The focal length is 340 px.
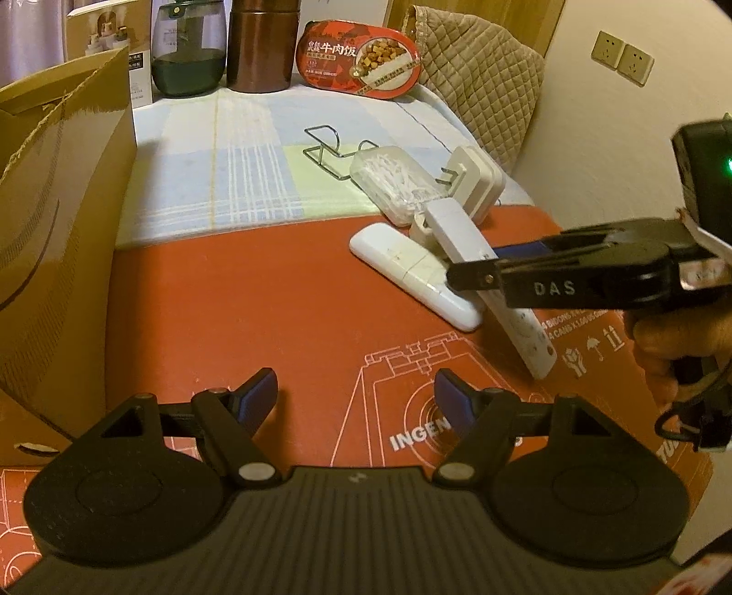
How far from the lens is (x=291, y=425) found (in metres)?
0.170

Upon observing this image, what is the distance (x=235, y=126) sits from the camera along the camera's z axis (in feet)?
1.226

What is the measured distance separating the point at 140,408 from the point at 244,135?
0.366 metres

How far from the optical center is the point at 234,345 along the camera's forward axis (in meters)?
0.194

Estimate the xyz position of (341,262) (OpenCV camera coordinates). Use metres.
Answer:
(-0.013, -0.021, 0.255)

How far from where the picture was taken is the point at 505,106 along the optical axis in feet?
2.307

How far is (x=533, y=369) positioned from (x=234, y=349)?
0.193 metres

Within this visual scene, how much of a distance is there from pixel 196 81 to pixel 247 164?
10.06 inches

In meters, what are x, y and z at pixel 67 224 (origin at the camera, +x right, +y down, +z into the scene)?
(-0.153, -0.036, 0.129)

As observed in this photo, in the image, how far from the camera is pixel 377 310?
0.232 meters

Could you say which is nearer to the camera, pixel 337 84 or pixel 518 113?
pixel 337 84

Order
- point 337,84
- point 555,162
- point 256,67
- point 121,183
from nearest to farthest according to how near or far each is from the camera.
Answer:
point 121,183 < point 256,67 < point 337,84 < point 555,162

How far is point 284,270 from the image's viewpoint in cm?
23.9

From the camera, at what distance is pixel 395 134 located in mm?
430

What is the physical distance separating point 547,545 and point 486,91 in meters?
0.847

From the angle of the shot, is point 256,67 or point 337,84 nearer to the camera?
point 256,67

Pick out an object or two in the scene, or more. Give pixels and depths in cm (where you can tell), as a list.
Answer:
- red mat (275, 298): 22.3 cm
- remote (517, 321): 20.8 cm
- open cardboard box (60, 229)

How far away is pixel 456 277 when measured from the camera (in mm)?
212
